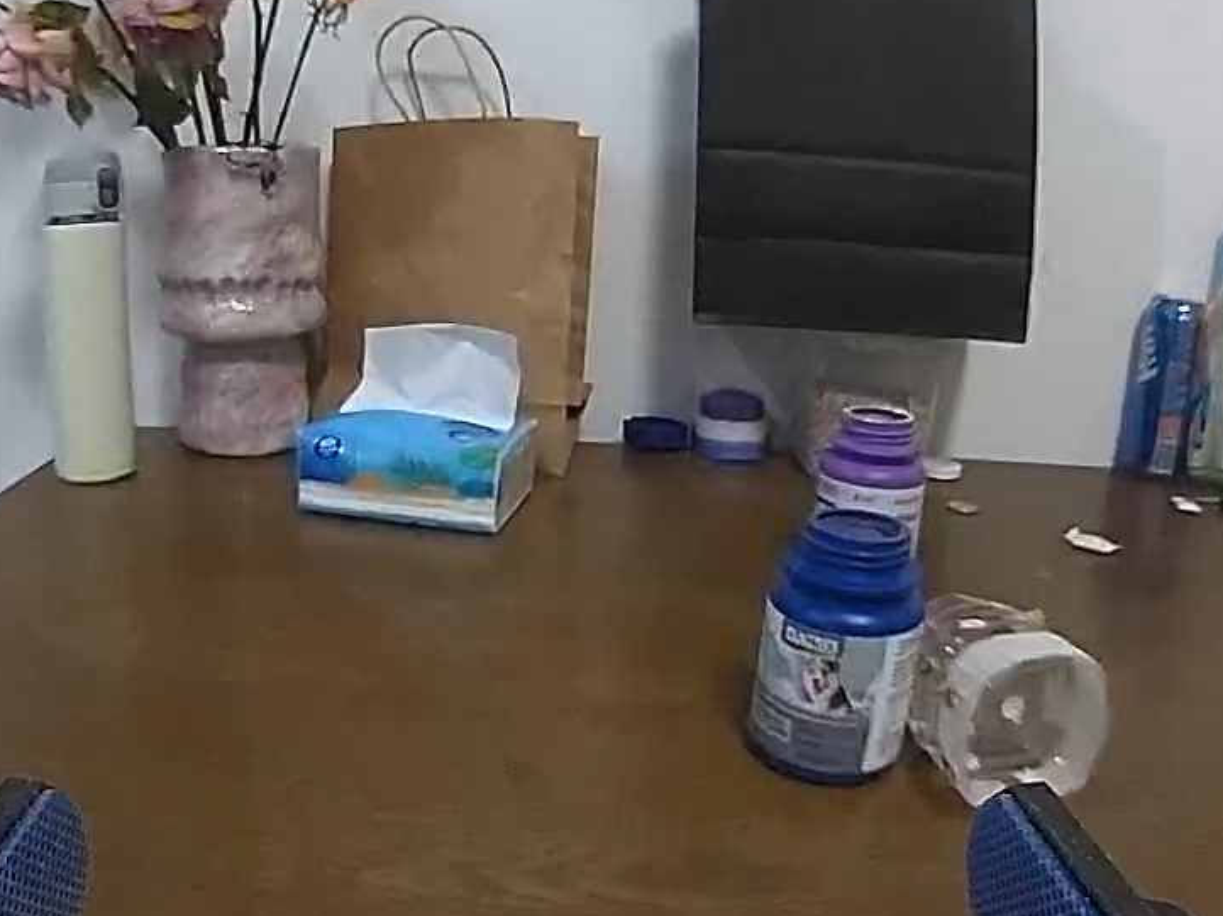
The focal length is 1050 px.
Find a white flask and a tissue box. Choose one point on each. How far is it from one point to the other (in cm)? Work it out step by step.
White flask: at (83, 229), depth ≈ 65.5 cm
Tissue box: at (393, 466), depth ≈ 63.4 cm
Difference in the image plane ≈ 27.5 cm
Depth difference = 65.5 - 63.4 = 2.1 cm
Distance = sqrt(difference in the image plane^2 + depth difference^2) = sqrt(27.5^2 + 2.1^2) = 27.6 cm
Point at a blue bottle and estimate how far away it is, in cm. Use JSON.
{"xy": [846, 610], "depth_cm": 36.8}
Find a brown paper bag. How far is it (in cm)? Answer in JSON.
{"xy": [459, 220], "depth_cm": 76.0}
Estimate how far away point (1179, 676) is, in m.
0.46
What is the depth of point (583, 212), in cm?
76.8
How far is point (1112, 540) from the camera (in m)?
0.66
